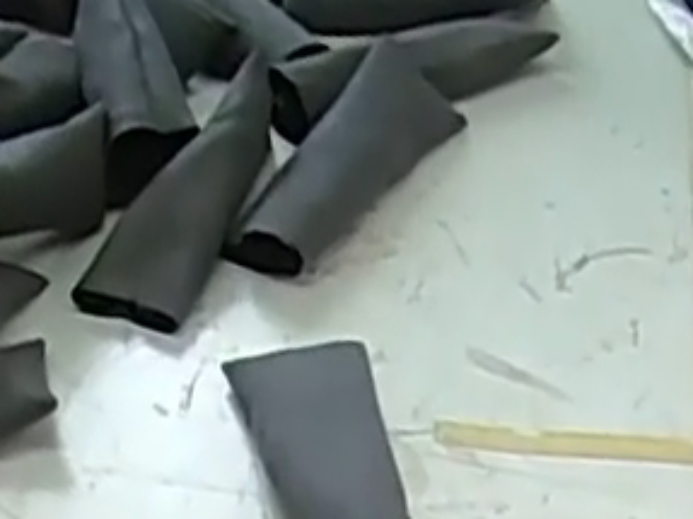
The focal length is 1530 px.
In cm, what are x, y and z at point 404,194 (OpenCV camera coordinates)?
(2.0, -2.3, 53.2)

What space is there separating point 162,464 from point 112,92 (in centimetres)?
14.5

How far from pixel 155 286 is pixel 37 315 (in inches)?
1.58

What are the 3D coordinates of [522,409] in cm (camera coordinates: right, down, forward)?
(5.3, 4.5, 46.0)

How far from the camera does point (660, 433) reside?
0.450 m

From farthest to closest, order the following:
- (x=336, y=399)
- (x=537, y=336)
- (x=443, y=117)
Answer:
(x=443, y=117)
(x=537, y=336)
(x=336, y=399)

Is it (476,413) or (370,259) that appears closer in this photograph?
(476,413)

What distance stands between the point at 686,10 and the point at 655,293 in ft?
0.498

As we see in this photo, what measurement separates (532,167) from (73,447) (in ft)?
0.648

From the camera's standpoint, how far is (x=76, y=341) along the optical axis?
0.493 m

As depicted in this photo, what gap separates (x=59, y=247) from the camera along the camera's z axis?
20.92 inches

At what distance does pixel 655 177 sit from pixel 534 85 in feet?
0.231

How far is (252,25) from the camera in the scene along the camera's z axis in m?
0.589

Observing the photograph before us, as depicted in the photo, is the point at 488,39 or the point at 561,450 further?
the point at 488,39

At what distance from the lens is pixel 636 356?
0.475m

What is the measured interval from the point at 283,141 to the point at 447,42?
0.256ft

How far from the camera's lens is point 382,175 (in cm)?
52.9

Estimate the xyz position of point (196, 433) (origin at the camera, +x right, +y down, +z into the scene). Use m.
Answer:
(-0.045, 0.053, 0.461)

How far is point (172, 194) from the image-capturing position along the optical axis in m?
0.509

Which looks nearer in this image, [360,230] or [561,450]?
[561,450]

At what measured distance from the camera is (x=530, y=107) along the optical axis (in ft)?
1.909

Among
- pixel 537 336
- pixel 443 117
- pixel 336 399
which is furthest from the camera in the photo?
pixel 443 117

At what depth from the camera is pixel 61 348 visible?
1.597 feet
